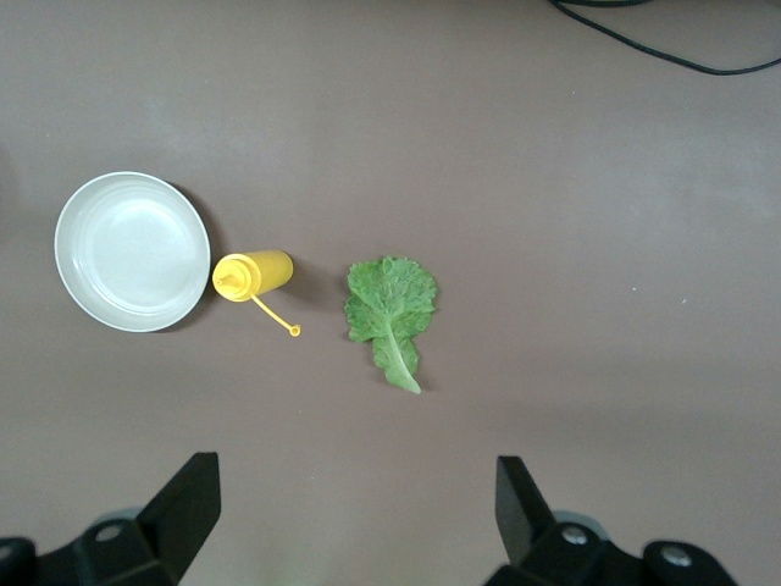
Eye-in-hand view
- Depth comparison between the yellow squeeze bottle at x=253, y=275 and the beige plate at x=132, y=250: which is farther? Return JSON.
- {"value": "beige plate"}
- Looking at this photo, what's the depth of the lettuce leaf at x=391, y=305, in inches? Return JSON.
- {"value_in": 23.2}
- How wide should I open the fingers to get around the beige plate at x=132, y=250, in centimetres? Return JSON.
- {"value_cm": 20.0}
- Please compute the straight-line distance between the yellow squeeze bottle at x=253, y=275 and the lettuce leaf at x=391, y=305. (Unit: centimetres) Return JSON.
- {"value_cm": 18.1}
